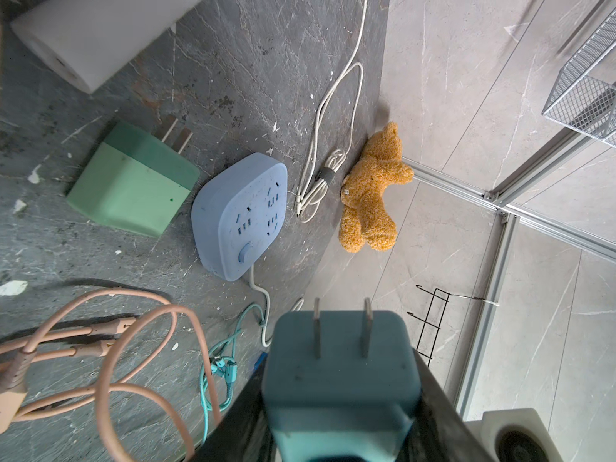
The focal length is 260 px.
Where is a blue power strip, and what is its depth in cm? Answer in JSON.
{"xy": [238, 216], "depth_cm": 20.8}
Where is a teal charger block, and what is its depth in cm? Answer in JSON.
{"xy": [340, 380], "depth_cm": 6.8}
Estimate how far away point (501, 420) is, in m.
0.138
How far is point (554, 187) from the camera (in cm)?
64.7
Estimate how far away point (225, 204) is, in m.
0.192
